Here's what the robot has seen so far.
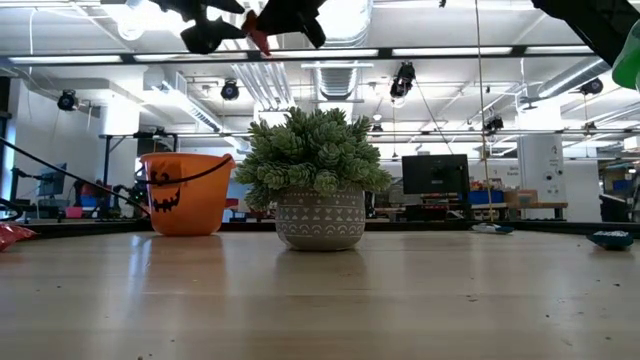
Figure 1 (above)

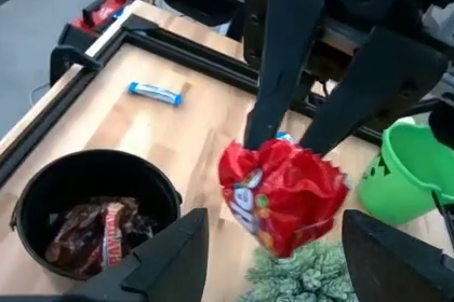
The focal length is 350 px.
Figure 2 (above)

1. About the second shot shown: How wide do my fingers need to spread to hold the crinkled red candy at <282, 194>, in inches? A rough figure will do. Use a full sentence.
A grasp on the crinkled red candy at <282, 194> requires a jaw opening of about 2 inches.
